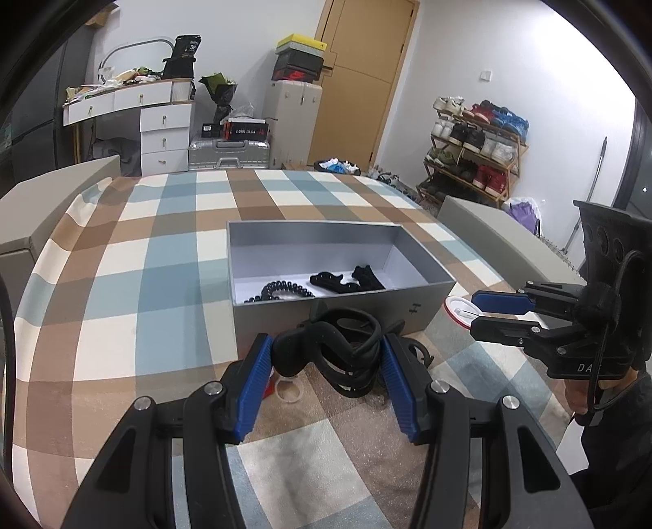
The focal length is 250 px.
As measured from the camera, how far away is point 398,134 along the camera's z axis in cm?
206.3

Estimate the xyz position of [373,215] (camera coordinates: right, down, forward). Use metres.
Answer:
(0.083, -0.111, 0.434)

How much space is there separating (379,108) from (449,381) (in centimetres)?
251.5

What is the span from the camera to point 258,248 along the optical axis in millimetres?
219

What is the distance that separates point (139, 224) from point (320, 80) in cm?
209.8

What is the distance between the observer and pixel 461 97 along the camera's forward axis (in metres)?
1.163

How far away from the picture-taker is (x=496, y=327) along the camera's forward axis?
0.458 feet

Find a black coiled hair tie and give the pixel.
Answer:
[281,291]

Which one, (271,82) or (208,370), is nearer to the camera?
(208,370)

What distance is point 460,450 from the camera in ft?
0.154

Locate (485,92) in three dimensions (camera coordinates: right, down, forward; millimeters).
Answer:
(1148, -1344, 1150)

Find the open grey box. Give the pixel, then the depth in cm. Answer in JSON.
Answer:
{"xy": [265, 322], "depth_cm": 14.5}

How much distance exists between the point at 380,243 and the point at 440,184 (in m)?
1.654

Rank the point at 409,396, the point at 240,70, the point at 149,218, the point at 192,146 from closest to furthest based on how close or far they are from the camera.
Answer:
1. the point at 409,396
2. the point at 149,218
3. the point at 192,146
4. the point at 240,70

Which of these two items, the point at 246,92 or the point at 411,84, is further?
the point at 411,84

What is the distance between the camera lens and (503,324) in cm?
13.6

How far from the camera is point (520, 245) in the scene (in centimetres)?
42.2

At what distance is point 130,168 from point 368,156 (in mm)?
2138

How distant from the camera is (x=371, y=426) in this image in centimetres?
15.2
